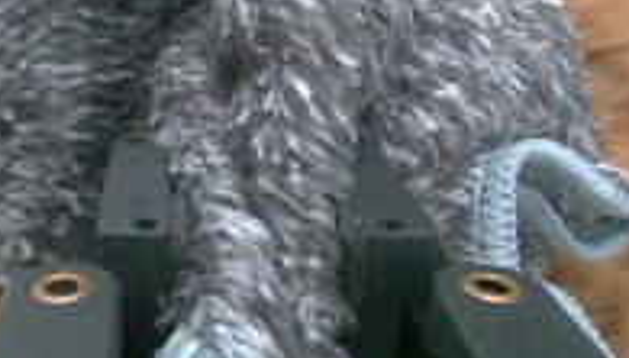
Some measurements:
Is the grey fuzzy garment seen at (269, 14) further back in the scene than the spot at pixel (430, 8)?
No

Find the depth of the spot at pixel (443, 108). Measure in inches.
Approximately 4.7 in

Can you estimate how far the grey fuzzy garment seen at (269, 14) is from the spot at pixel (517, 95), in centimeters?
Approximately 5.2 cm

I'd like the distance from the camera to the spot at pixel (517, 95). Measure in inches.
Approximately 5.1 in

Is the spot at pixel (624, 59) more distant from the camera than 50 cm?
No

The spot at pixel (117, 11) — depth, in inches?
Approximately 4.6 in

